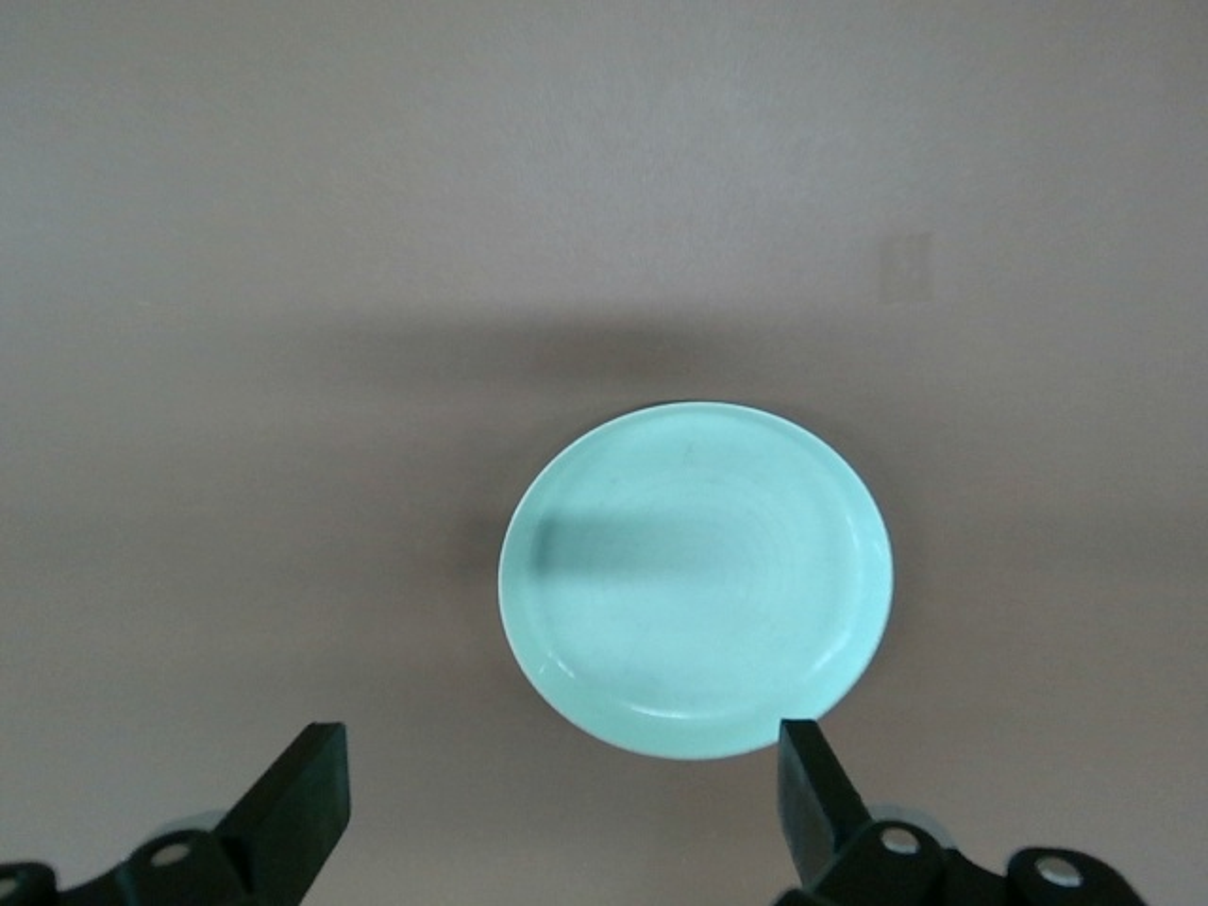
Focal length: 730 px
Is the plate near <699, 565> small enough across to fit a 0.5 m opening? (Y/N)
Y.
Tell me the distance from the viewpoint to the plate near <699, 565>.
35.8 cm.
